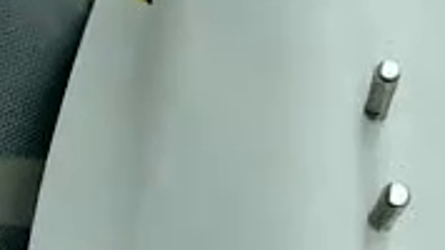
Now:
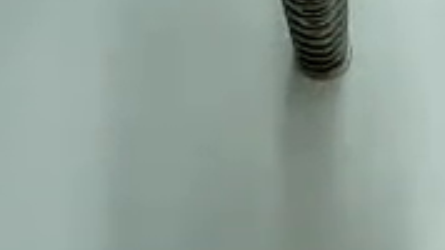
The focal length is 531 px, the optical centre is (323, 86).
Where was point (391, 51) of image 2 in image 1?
[412, 214]
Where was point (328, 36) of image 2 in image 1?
[392, 213]
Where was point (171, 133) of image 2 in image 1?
[303, 242]
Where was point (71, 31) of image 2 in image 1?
[246, 180]
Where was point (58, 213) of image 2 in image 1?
out of view
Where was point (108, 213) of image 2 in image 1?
out of view
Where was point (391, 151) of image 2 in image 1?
out of view
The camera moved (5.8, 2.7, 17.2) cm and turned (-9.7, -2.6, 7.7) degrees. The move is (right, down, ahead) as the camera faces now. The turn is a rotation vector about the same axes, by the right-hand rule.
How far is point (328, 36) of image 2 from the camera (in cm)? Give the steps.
Match in image 1: (392, 213)
Lens distortion: small
Without the rotation = (392, 213) rotated by (9.7, 2.6, -7.7) degrees = (425, 110)
Parallax in x = 425 − 328 = 97 px
Pixels from centre = 425 − 323 = 102 px
Depth = (focal length × move right − pixels from centre × move ahead) ÷ parallax = (531 × 5.8 − 102 × 17.2) ÷ 97 = (3079.8 − 1754.4) ÷ 97 = 1325.4 ÷ 97 = 13.7 cm
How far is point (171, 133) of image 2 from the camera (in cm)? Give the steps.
Match in image 1: (303, 242)
Lens distortion: too large to triangulate
Depth ≈ 15.5 cm
